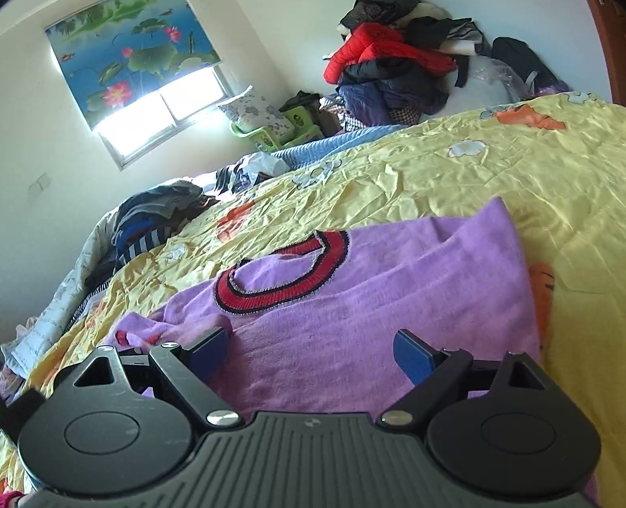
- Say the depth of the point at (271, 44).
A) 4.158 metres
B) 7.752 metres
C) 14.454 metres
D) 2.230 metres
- D)
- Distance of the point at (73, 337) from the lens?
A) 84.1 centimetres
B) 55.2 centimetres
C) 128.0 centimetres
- B)
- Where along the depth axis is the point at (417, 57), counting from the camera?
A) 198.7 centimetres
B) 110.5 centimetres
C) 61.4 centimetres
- B)
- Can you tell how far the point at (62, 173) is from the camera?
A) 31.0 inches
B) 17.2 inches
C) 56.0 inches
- C)
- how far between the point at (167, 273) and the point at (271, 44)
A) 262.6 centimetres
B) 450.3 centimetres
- A)
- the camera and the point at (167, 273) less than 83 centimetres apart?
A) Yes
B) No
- A)
